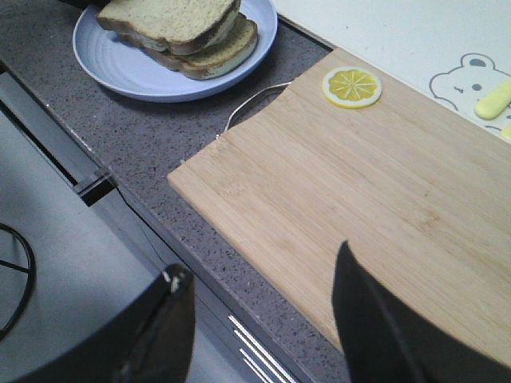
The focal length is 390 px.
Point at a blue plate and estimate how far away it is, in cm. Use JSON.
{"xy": [112, 61], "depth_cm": 44.8}
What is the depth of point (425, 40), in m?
0.455
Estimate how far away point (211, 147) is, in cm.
36.2
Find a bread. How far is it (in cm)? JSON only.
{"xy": [181, 27], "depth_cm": 39.9}
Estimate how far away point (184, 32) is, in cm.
39.5
